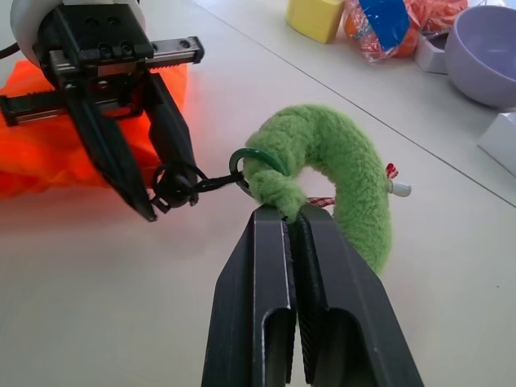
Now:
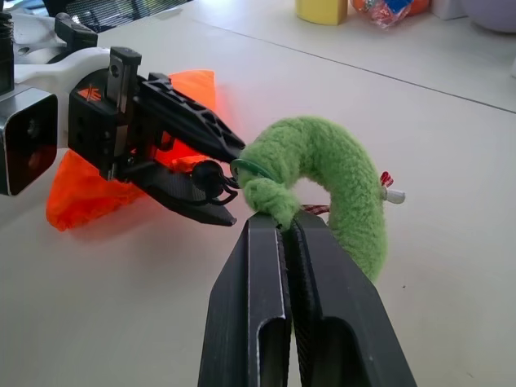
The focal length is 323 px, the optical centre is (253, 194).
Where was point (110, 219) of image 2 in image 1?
[23, 205]
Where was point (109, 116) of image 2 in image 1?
moved
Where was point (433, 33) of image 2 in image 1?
[413, 82]
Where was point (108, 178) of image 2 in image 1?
moved
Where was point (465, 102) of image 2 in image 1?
[437, 160]
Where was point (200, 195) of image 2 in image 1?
moved
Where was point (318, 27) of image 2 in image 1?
[305, 40]
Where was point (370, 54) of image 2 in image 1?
[354, 85]
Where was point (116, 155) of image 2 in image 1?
moved
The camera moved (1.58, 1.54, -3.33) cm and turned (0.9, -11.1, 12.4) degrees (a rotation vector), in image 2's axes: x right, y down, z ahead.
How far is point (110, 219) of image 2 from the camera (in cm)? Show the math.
Match in image 1: (23, 205)
Lens distortion: small
Without the rotation = (23, 205) rotated by (-0.9, 11.1, -12.4) degrees = (113, 246)
Disparity in y = 246 − 219 = 27 px
Pixels from centre = 246 − 194 = 52 px
Depth = (focal length × move down − pixels from centre × move ahead) ÷ disparity = (323 × 1.54 − 52 × (-3.33)) ÷ 27 = (497.42 − (-173.16)) ÷ 27 = 670.58 ÷ 27 = 24.8 cm
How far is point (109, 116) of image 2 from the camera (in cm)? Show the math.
Match in image 1: it moved, so can't triangulate
Depth by eye ≈ 16.8 cm
